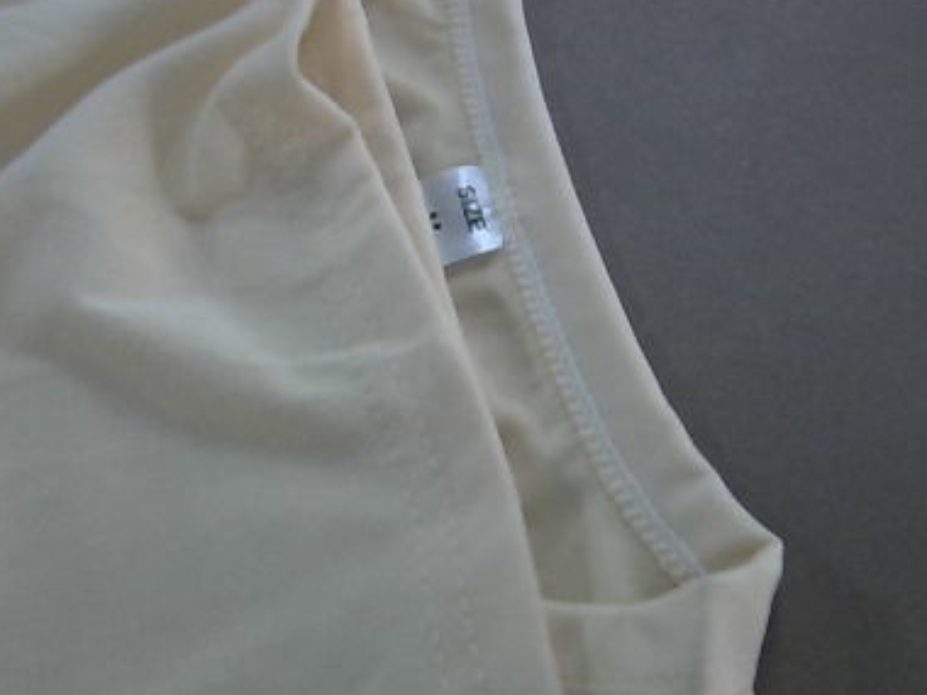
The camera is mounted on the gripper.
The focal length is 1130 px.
Prompt: Is the label too wide for the fingers, given they open to 1 inch?
Response: no

Prompt: In the picture, would the label be moved right or left to get to the T-shirt located at (237, 591)?
Response: left

Prompt: Hey, in this wrist-cam shot, is the label down or up from the T-shirt located at (237, 591)?
Response: up

